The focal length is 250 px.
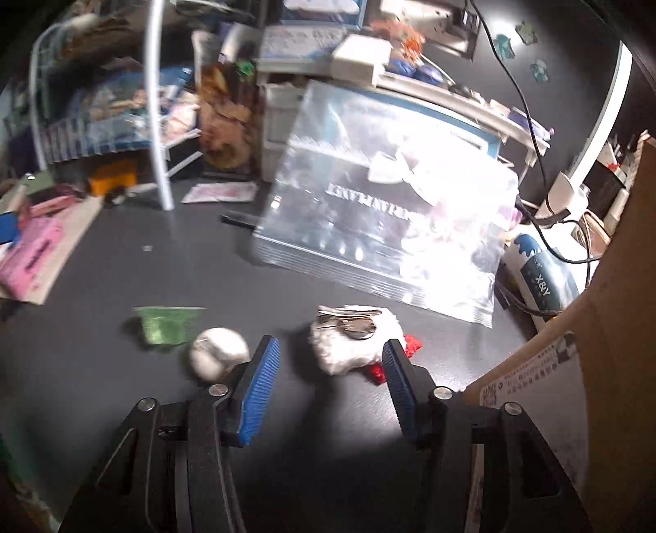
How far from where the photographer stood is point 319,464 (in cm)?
11.1

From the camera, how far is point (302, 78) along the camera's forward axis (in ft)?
0.68

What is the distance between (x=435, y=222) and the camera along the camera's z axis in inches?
8.03

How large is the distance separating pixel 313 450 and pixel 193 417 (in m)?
0.08

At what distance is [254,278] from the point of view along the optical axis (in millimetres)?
193

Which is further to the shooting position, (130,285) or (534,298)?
(534,298)

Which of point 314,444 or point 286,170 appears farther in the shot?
point 286,170

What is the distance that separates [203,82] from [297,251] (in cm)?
24.9

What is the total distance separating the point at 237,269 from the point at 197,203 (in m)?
0.12

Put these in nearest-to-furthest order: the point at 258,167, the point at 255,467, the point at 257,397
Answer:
the point at 257,397 < the point at 255,467 < the point at 258,167

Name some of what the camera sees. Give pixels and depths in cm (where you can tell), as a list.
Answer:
- cardboard box (607,328)
- clear zip bag (390,217)
- small white round clip (219,353): 12.7 cm

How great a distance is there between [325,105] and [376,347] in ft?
0.66

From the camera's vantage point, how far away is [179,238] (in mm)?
210

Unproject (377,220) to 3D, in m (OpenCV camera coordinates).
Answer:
(0.042, -0.049, 0.203)

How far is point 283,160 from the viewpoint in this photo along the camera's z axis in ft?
0.65

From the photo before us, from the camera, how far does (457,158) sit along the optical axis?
0.636ft

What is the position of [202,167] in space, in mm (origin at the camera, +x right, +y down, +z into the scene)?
(-172, -155, 294)

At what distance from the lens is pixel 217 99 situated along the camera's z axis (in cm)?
22.4
